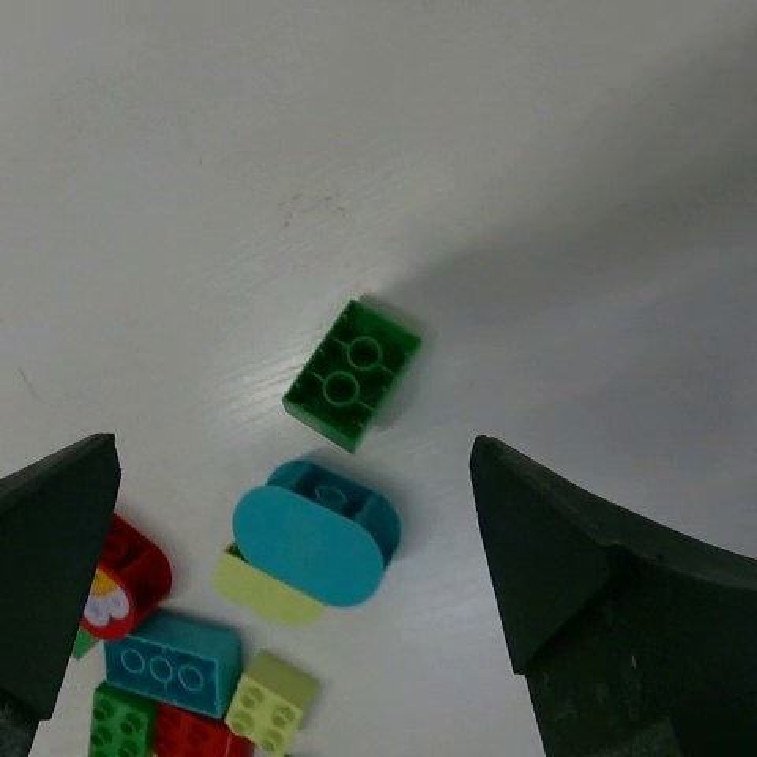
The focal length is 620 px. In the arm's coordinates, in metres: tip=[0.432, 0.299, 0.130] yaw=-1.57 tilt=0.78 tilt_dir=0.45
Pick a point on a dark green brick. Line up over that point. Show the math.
Dark green brick: pixel (354, 371)
Spot straight below the gripper: (397, 385)
Offset right in the image ≈ -0.016 m
Offset up in the image ≈ 0.004 m
Image right, in the arm's axes = (cos(yaw), sin(yaw)) = (cos(-1.57), sin(-1.57)) = (0.001, -1.000)
Image up, in the arm's axes = (-sin(yaw), cos(yaw)) = (1.000, 0.001)
Move = offset right · image right + offset up · image up = -0.016 · (0.001, -1.000) + 0.004 · (1.000, 0.001) = (0.004, 0.016) m
Target = tip + move = (0.432, 0.299) + (0.004, 0.016) = (0.436, 0.315) m
Distance to move = √(0.004² + 0.016²) = 0.016 m
Already lined up (within 0.02 m)? 0.016 < 0.02, so yes
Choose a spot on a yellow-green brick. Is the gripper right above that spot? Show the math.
Yellow-green brick: pixel (276, 693)
Spot straight below the gripper: (397, 385)
Offset right in the image ≈ -0.051 m
Offset up in the image ≈ -0.143 m
Image right, in the arm's axes = (cos(yaw), sin(yaw)) = (cos(-1.57), sin(-1.57)) = (0.001, -1.000)
Image up, in the arm's axes = (-sin(yaw), cos(yaw)) = (1.000, 0.001)
Move = offset right · image right + offset up · image up = -0.051 · (0.001, -1.000) + (-0.143) · (1.000, 0.001) = (-0.143, 0.051) m
Target = tip + move = (0.432, 0.299) + (-0.143, 0.051) = (0.289, 0.350) m
Distance to move = √((-0.143)² + 0.051²) = 0.152 m
Lined up (within 0.02 m)? 0.152 ≥ 0.02, so no
